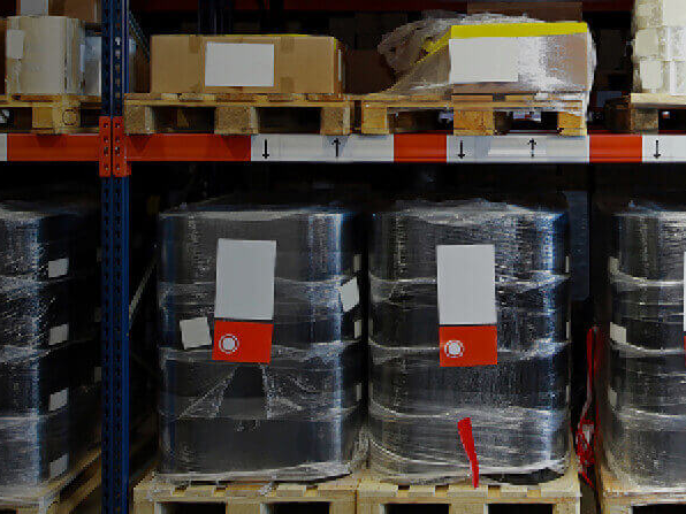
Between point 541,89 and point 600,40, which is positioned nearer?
point 541,89

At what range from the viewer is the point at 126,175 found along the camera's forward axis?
13.1 ft

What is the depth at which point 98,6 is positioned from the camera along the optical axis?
15.0 feet

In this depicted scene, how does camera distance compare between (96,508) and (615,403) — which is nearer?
(615,403)

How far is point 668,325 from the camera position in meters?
3.48

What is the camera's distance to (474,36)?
3.66 meters

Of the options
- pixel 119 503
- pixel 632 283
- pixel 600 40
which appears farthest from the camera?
pixel 600 40

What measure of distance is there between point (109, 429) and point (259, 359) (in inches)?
28.9

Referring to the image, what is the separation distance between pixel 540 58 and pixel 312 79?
0.88 meters

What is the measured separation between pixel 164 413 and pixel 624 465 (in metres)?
1.80

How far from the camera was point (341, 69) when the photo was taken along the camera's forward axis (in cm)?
402

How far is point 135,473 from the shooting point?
4.78 metres

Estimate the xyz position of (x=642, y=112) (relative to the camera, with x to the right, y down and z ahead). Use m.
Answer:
(1.18, -0.58, 3.71)

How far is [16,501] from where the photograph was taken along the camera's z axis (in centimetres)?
404

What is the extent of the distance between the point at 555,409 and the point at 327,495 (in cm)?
93

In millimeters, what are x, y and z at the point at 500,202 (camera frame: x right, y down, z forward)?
(636, -220, 3896)

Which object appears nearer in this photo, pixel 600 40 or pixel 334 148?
pixel 334 148

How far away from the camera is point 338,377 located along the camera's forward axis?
3.82 metres

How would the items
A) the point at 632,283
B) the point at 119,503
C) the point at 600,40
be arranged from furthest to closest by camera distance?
the point at 600,40 > the point at 119,503 > the point at 632,283

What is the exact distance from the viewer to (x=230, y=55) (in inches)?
154

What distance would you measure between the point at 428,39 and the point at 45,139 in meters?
1.57

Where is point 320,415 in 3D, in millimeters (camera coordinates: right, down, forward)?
(-76, 610, 3818)

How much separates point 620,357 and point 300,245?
130 centimetres
